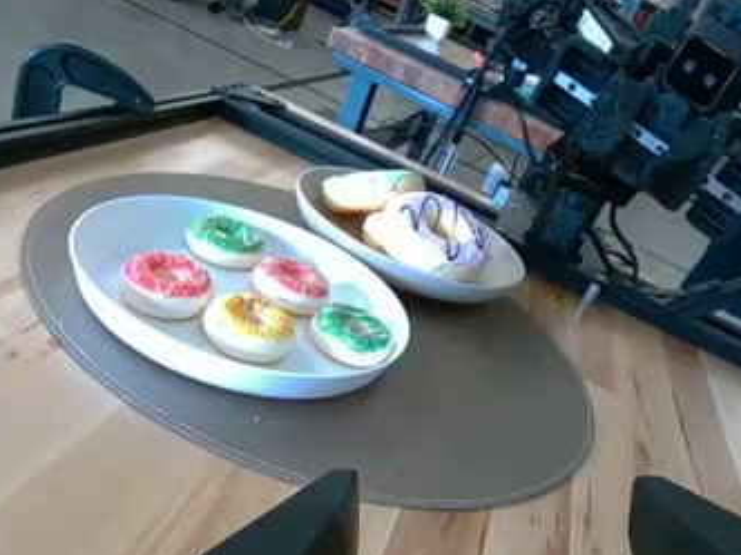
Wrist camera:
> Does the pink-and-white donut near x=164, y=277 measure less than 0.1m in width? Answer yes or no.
yes
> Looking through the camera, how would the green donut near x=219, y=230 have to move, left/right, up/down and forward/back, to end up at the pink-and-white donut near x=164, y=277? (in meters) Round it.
left by 0.01m; down by 0.04m; back by 0.07m
